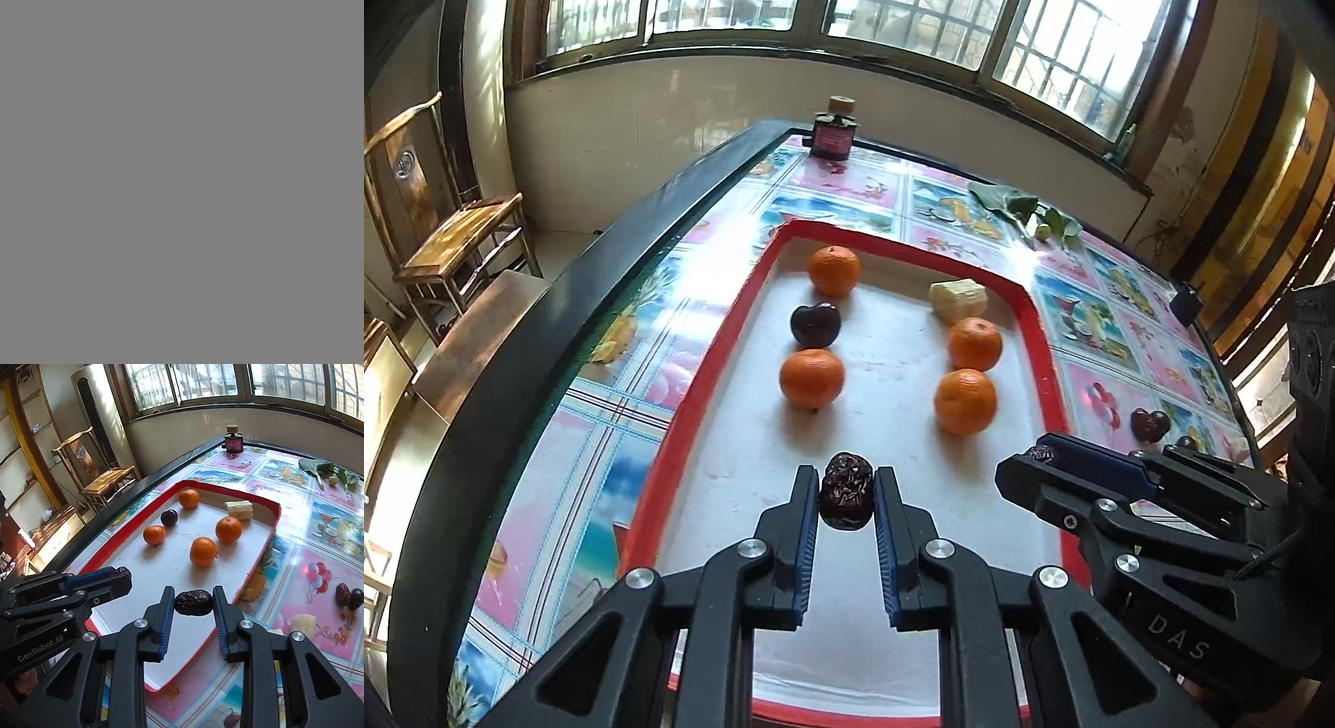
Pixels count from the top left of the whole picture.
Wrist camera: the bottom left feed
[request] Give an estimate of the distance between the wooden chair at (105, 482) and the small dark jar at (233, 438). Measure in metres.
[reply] 1.177 metres
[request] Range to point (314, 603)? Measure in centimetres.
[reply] 15.1 centimetres
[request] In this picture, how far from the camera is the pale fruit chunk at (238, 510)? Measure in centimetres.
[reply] 24.0 centimetres
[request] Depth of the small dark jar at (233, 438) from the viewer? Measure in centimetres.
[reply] 42.3 centimetres
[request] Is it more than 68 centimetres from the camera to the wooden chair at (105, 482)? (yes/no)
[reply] Yes
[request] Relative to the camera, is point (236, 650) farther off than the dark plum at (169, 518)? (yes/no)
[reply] No
